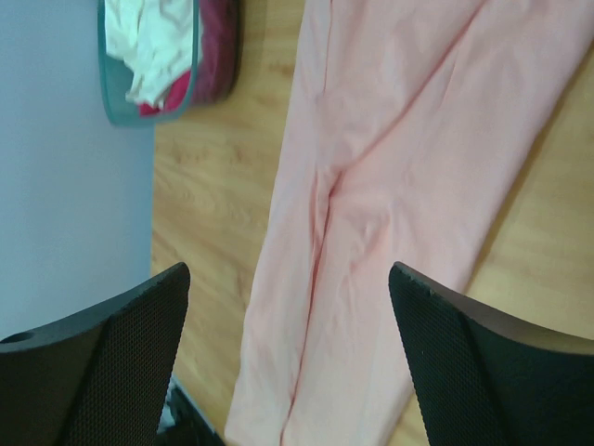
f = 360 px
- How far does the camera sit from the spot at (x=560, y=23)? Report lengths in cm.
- Roughly 21.5 centimeters from the viewpoint.
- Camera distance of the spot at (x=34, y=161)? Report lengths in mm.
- I'd estimate 619 millimeters.
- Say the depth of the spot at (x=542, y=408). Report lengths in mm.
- Roughly 60 millimeters.
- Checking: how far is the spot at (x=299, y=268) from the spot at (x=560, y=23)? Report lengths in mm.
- Looks like 302 millimeters.
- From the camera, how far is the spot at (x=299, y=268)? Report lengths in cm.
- About 40.9 centimeters from the camera.
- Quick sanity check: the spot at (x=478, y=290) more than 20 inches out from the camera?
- no
